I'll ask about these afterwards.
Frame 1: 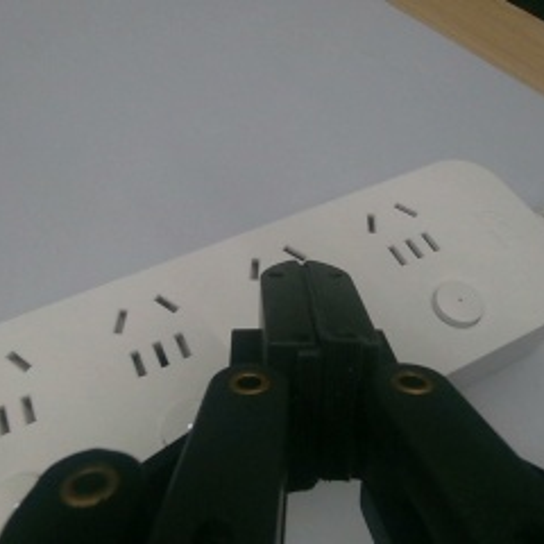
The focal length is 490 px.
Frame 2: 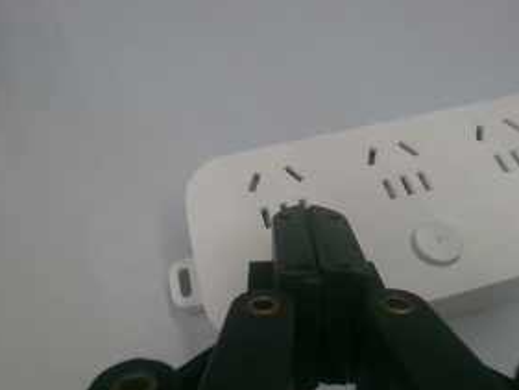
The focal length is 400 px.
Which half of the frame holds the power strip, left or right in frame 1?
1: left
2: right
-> 1: left
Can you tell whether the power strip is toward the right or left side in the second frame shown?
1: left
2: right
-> 2: right
